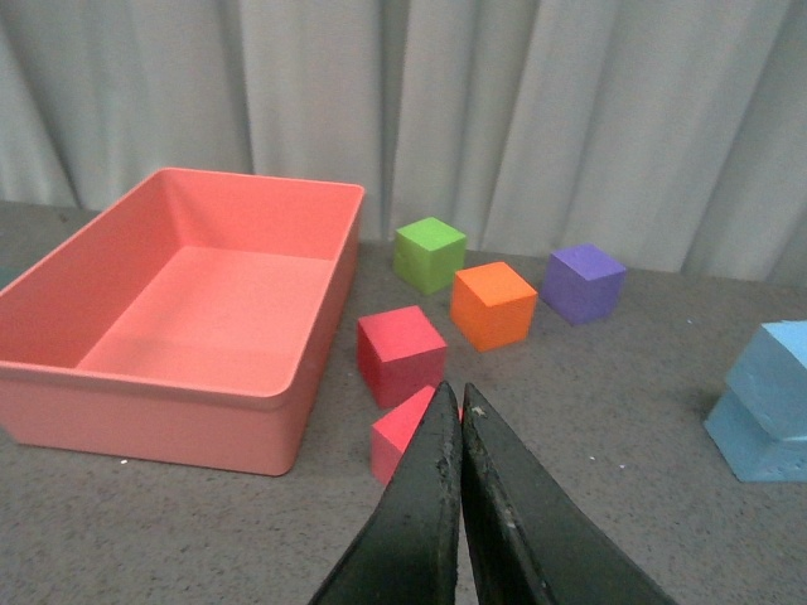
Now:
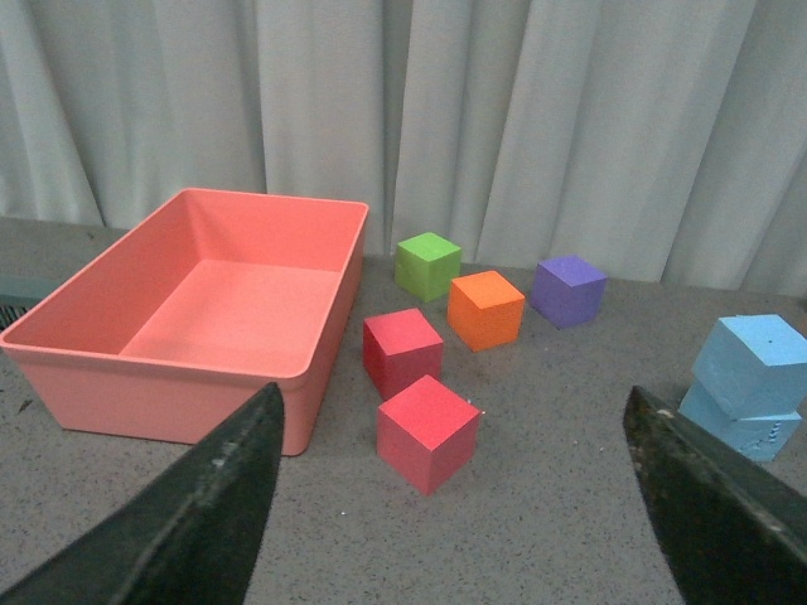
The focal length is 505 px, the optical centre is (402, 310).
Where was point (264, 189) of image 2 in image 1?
[250, 168]
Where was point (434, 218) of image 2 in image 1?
[436, 201]
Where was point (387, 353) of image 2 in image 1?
[383, 359]
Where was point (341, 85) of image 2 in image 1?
[334, 52]
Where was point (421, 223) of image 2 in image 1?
[422, 206]
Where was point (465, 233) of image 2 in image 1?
[470, 218]
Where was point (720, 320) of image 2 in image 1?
[764, 327]
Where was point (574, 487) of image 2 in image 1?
[592, 512]
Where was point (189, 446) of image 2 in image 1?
[160, 465]
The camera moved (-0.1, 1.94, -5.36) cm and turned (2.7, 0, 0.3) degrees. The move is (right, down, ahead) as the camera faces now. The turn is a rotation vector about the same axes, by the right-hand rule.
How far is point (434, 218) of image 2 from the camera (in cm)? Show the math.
In image 1: (436, 201)
Lens distortion: small
Corrected for the turn = (436, 201) rotated by (-2.7, 0, -0.3) degrees = (435, 225)
Shift in y = 225 - 218 = 7 px, too small to triangulate
Depth ≈ 71.8 cm
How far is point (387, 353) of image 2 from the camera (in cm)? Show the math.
In image 1: (383, 359)
Lens distortion: small
Corrected for the turn = (383, 359) rotated by (-2.7, 0, -0.3) degrees = (383, 383)
Shift in y = 383 - 353 = 30 px
Pixels from centre = 383 - 310 = 73 px
Depth = (focal length × move down - pixels from centre × move ahead) / shift = (505 × 1.94 - 73 × (-5.36)) / 30 = (979.7 - (-391.28)) / 30 = 1370.98 / 30 = 45.7 cm
